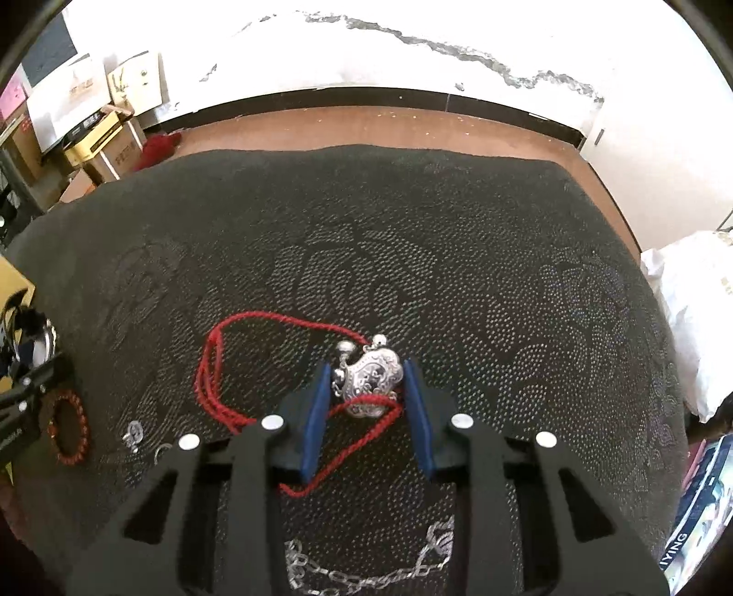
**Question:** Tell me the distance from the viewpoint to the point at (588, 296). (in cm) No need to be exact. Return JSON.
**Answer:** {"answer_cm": 15}

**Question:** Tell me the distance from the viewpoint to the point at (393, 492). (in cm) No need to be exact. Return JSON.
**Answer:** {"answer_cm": 10}

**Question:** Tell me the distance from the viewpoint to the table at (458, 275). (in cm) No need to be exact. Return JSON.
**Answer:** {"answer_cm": 15}

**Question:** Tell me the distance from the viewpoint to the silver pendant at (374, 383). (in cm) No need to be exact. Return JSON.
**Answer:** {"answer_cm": 12}

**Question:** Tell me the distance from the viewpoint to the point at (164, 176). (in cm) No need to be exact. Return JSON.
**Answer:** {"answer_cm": 21}

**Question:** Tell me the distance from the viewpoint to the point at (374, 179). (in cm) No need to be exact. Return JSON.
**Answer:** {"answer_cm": 19}

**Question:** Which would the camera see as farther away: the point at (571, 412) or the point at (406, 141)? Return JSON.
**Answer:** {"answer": "point at (406, 141)"}

